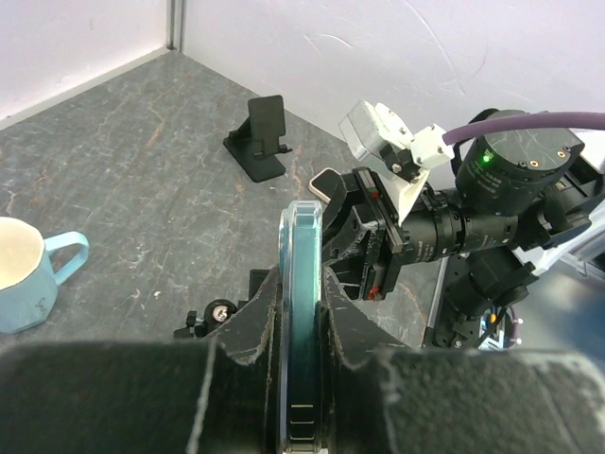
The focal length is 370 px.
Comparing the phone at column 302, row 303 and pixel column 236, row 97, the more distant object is pixel column 236, row 97.
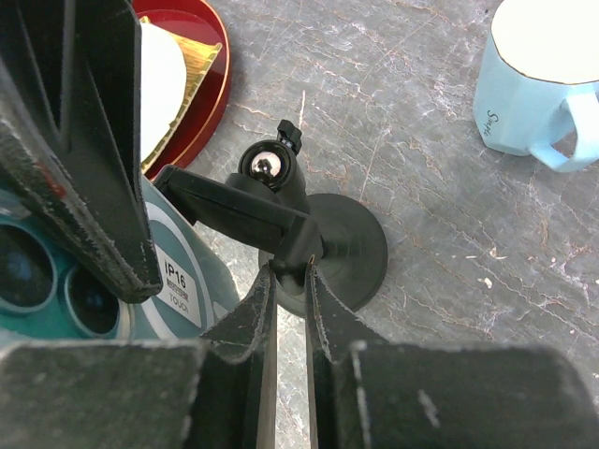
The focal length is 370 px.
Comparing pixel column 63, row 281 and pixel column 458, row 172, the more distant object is pixel column 458, row 172.
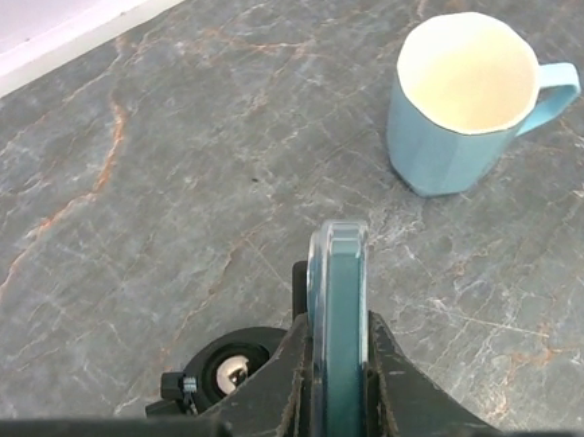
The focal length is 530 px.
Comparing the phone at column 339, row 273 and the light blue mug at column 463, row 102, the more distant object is the light blue mug.
